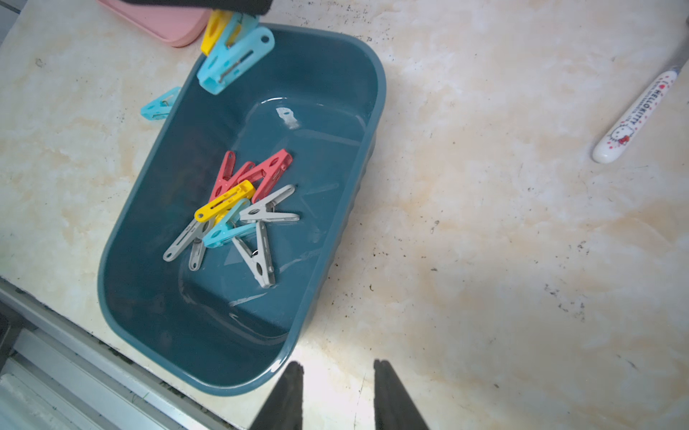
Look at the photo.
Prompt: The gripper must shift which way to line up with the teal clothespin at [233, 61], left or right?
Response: left

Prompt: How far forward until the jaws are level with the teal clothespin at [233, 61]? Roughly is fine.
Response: 0.14 m

